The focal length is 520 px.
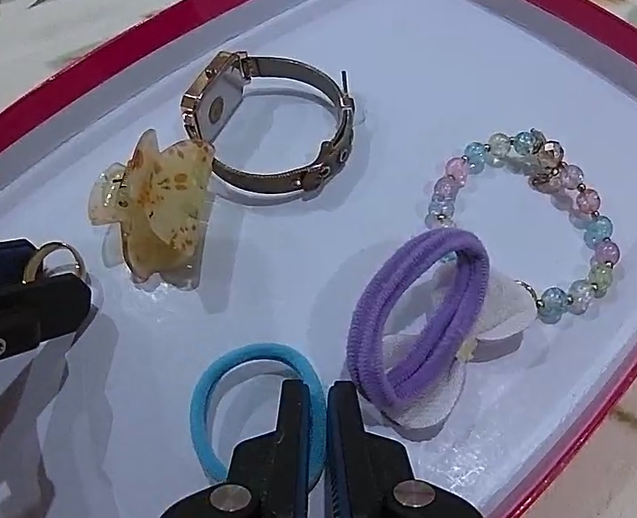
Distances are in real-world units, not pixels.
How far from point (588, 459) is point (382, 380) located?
59 millimetres

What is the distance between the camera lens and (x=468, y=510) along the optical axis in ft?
0.240

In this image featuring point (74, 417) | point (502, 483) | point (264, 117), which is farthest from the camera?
point (264, 117)

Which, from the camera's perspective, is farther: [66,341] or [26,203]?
[26,203]

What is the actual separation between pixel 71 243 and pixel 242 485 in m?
0.123

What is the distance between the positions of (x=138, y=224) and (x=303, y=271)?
5.1cm

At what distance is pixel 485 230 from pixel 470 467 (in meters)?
0.071

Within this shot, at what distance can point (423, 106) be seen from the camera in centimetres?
18.3

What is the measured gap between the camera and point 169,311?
0.492ft

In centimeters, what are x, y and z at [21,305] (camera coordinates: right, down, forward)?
(-8.0, 1.3, 12.3)

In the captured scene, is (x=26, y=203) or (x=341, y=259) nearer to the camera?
(x=341, y=259)

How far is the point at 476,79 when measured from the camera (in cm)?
18.8

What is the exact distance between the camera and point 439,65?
0.195 m

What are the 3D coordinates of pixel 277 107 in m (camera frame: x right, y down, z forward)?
(-0.016, -0.058, 0.191)

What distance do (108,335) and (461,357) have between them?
103 millimetres

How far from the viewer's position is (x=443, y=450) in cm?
12.0

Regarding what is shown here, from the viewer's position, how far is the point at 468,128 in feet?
0.575

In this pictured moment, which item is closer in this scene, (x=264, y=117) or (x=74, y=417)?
(x=74, y=417)

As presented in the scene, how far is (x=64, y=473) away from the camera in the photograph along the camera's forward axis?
12.6cm

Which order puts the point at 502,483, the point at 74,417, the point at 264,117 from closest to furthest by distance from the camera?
the point at 502,483 < the point at 74,417 < the point at 264,117

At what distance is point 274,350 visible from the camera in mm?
135

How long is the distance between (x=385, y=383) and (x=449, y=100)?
11.6cm

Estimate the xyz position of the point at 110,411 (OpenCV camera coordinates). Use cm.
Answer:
(-6.0, 4.4, 13.5)
